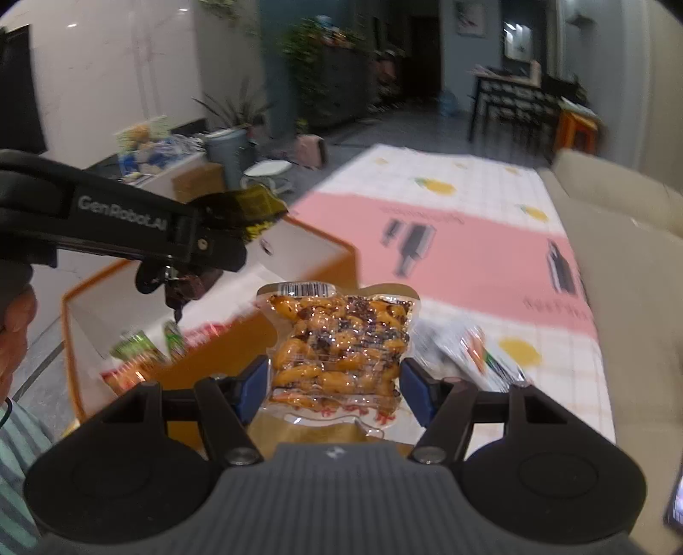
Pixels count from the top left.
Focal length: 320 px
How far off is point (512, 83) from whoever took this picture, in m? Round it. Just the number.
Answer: 2.26
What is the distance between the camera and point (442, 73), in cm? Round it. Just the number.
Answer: 384
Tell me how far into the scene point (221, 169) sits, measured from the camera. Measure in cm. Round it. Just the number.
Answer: 158
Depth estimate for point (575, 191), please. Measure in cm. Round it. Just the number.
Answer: 73
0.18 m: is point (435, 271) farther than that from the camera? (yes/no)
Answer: yes
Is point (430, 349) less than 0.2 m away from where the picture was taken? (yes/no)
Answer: no
